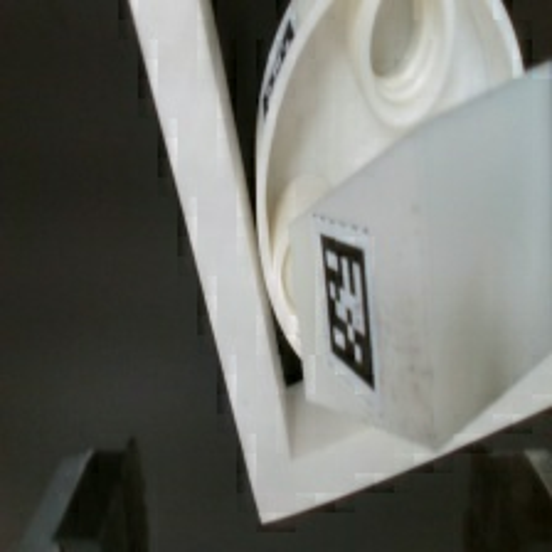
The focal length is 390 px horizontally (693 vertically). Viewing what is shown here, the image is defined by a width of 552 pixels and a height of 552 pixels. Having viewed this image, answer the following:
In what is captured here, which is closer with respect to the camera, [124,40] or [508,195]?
[508,195]

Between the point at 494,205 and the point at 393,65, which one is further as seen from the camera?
the point at 393,65

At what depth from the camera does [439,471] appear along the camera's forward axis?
0.229m

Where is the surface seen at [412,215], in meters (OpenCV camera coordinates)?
(0.024, -0.006, 0.071)

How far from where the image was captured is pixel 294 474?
180 millimetres

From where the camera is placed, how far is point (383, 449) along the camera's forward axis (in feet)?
0.589

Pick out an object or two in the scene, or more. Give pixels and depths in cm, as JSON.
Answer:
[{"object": "tagged leg", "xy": [425, 272], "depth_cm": 7.1}]

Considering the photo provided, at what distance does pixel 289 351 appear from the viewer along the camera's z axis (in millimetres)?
196

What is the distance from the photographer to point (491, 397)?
7.9 centimetres

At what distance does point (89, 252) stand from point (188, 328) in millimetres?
47

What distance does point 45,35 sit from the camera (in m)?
0.145

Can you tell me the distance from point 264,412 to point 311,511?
0.080m

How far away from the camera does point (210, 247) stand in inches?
5.61

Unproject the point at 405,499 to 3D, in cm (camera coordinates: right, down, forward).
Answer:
(7.5, 7.6, 23.3)

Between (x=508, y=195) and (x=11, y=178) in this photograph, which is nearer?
(x=508, y=195)

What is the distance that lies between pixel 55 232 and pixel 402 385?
150mm

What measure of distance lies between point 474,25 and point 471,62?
1.0cm

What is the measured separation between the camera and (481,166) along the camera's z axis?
2.93 inches
